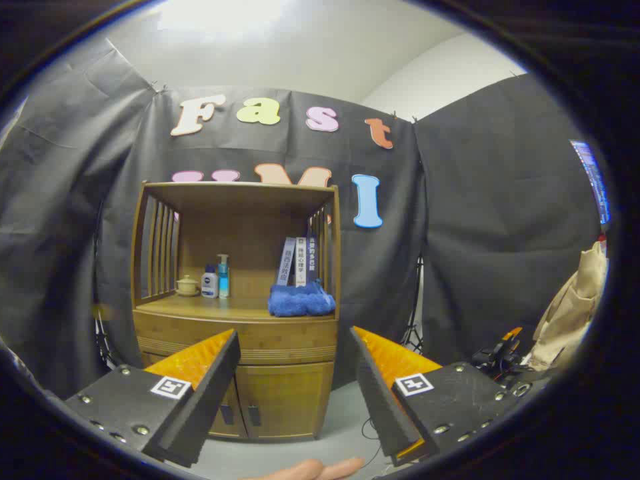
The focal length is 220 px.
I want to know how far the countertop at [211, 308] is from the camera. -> Around 570 millimetres.
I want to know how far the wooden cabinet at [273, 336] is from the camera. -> Around 497 millimetres.
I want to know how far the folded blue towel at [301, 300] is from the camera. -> Around 552 millimetres.
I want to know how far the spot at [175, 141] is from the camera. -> Around 804 millimetres.
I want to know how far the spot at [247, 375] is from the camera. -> Around 462 millimetres.
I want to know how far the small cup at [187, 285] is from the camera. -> Around 716 millimetres.
